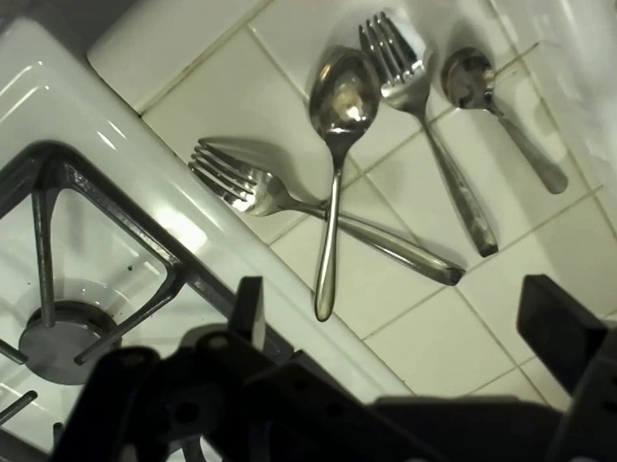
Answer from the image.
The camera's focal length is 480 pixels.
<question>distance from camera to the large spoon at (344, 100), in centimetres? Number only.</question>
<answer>25.8</answer>
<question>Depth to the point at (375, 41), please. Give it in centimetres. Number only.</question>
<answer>25.5</answer>
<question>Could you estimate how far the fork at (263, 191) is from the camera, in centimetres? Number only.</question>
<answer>30.1</answer>
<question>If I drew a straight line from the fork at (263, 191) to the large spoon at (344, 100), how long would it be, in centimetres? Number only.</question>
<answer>7.9</answer>
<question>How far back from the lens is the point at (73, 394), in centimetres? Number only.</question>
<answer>42.1</answer>
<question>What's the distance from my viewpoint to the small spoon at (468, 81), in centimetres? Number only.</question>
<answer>26.7</answer>
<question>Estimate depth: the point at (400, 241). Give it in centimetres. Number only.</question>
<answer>33.4</answer>
